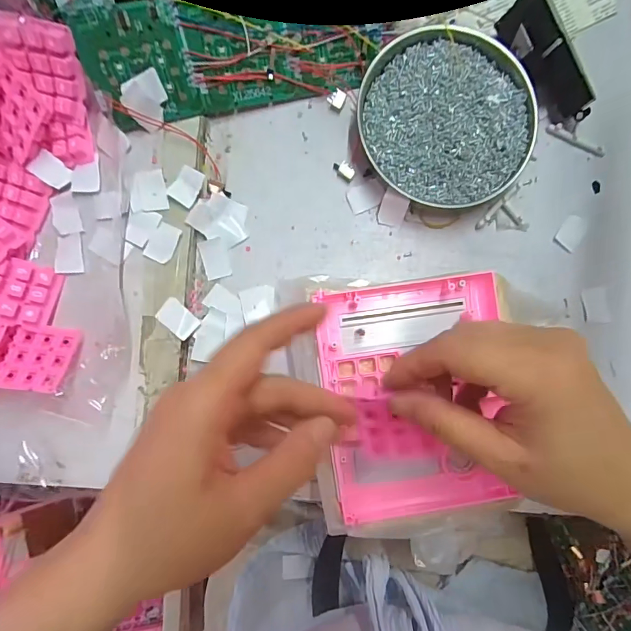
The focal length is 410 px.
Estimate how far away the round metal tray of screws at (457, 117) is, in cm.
32.2
